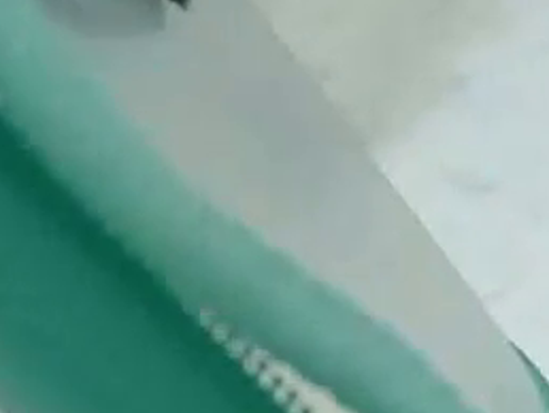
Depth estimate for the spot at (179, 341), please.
82 mm
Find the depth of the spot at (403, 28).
289 mm
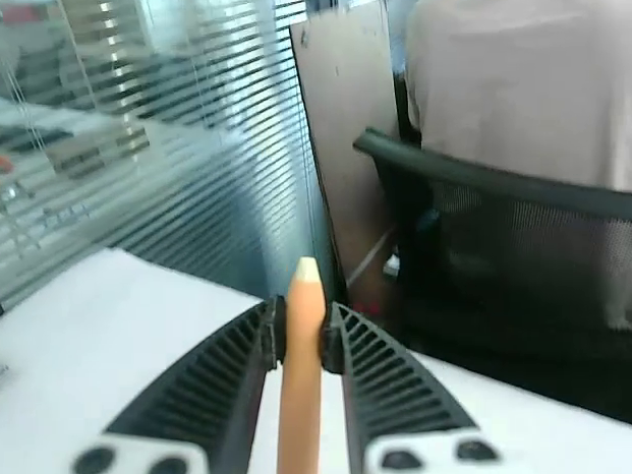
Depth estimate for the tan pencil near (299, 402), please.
135 mm
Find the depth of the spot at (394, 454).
75 mm
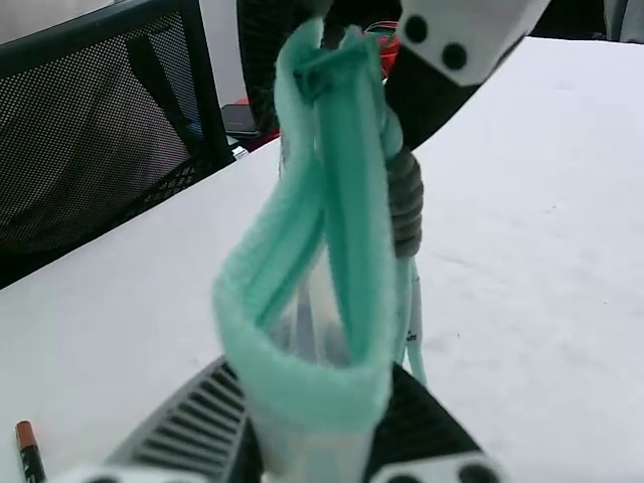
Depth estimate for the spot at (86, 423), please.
308 mm
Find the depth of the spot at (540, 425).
241 mm
